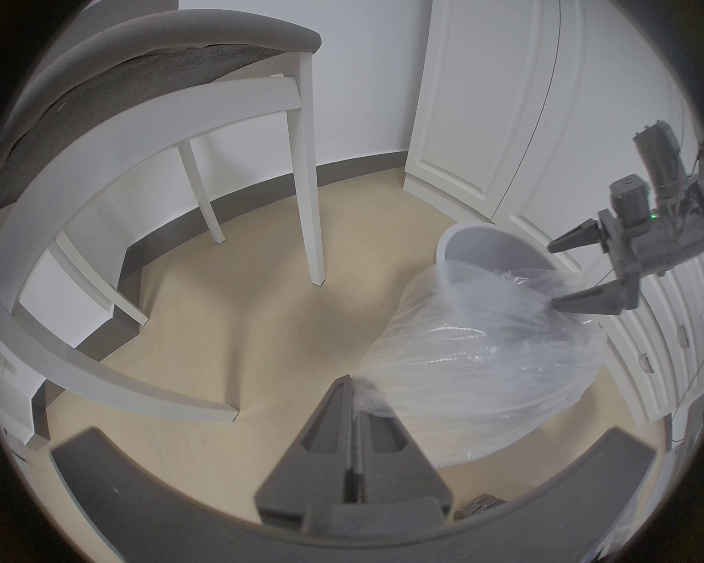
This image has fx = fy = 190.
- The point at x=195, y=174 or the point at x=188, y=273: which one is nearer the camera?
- The point at x=195, y=174, by the look of it.
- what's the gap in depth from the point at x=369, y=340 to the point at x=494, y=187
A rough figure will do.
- The point at x=494, y=187 sits 93 mm further back.
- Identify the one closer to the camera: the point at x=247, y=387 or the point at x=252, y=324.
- Looks like the point at x=247, y=387.
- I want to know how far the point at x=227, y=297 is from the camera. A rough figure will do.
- Around 411 mm.
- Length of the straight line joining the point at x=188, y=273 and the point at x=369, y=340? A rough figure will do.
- It comes to 535 mm.
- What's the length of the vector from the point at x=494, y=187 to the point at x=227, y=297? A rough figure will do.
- 825 mm
